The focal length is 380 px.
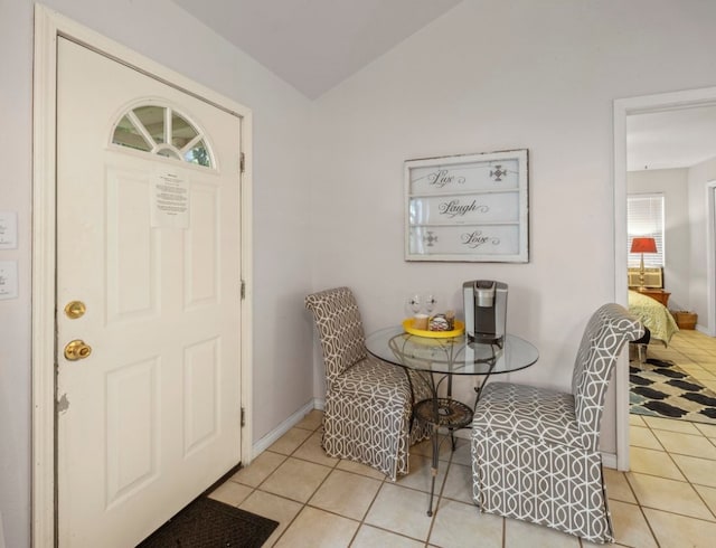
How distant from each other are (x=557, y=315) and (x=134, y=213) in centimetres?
229

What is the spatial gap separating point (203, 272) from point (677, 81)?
2684mm

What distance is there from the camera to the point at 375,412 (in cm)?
216

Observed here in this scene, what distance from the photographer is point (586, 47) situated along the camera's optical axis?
7.22ft

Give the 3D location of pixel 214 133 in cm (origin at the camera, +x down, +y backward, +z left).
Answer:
(-72, -197, 74)

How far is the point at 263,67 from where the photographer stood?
2.36m

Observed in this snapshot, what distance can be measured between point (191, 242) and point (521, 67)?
2164 mm

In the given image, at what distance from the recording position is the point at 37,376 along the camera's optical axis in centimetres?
130

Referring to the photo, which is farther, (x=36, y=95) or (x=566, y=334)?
(x=566, y=334)

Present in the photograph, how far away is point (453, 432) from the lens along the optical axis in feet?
8.27

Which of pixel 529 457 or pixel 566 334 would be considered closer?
pixel 529 457

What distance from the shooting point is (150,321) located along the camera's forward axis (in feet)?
5.53

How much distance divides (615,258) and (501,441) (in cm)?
122

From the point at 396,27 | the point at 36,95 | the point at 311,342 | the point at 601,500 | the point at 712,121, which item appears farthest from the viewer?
the point at 712,121

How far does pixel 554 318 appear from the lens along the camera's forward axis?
2314 millimetres

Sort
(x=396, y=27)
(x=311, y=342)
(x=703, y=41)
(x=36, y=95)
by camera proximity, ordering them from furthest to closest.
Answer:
(x=311, y=342) > (x=396, y=27) > (x=703, y=41) > (x=36, y=95)

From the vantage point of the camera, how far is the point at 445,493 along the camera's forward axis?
2.00 m

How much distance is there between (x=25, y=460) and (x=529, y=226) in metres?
2.58

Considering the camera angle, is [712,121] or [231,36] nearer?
[231,36]

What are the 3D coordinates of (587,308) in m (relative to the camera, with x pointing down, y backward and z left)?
(0.20, -2.24, -1.34)

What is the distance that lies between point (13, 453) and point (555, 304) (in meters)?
2.57

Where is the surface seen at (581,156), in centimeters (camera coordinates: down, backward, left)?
(-68, -222, -129)

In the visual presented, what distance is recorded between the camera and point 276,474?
2.16 meters
